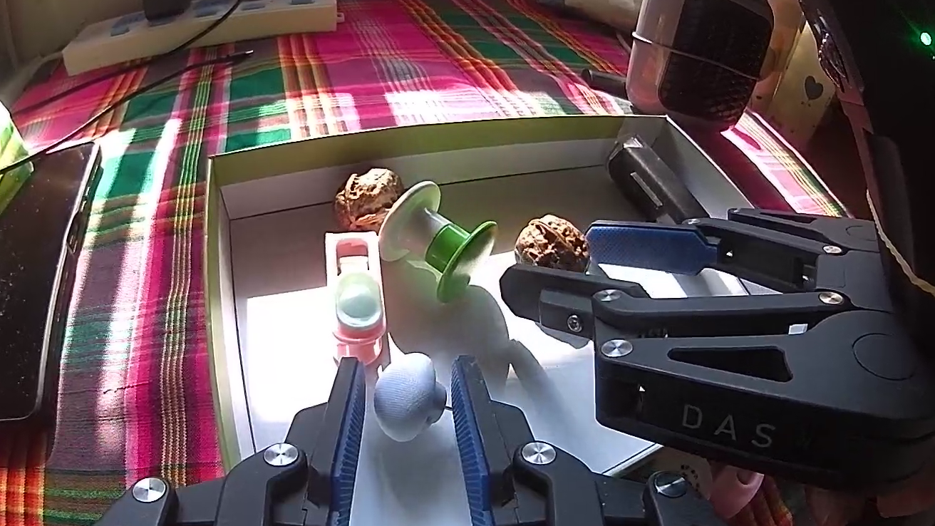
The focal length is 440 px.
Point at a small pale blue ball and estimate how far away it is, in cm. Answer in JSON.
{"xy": [407, 395], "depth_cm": 11.2}
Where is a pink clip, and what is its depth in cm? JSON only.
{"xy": [355, 298], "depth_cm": 13.5}
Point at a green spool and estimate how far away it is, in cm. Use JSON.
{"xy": [440, 238], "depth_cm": 15.1}
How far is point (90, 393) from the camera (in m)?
0.125
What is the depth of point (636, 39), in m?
0.261
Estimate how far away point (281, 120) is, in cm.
23.6
